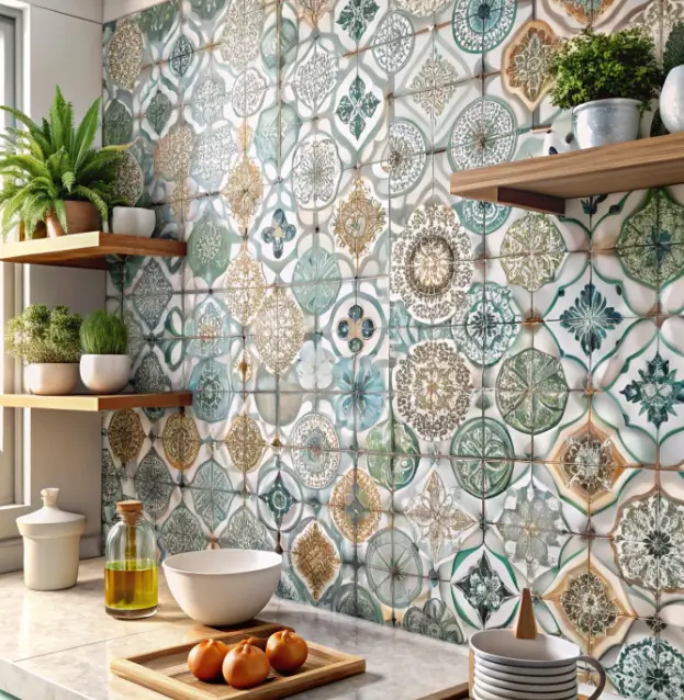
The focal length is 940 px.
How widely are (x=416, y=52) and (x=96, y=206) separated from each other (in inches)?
36.2

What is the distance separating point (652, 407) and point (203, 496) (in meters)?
1.16

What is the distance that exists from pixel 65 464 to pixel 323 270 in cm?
96

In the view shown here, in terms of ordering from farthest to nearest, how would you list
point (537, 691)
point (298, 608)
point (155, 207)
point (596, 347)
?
point (155, 207) → point (298, 608) → point (596, 347) → point (537, 691)

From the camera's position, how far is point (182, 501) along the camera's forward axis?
229 centimetres

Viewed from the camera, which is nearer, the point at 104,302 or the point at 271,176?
the point at 271,176

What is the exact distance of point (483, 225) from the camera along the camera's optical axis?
1.68 meters

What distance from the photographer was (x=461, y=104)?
5.65 feet

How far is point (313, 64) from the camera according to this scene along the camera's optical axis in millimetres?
2000

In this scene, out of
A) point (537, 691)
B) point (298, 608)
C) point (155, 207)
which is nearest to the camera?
point (537, 691)

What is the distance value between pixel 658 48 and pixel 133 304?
4.85ft

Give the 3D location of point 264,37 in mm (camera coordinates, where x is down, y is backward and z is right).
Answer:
(-704, -2109, -176)

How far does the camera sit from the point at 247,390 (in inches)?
84.1

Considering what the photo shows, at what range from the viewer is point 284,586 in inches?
81.1

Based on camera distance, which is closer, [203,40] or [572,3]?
[572,3]

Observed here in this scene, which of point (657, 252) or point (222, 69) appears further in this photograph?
point (222, 69)

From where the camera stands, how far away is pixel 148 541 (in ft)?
6.51

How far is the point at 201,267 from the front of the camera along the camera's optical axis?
2250 millimetres

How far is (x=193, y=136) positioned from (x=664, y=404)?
4.41 feet

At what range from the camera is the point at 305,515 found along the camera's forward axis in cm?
201

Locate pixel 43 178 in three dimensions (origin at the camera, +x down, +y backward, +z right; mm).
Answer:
(-413, -2248, -718)

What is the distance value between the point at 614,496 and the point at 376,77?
940mm

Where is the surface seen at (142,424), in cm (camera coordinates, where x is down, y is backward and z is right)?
(19, -240, -51)
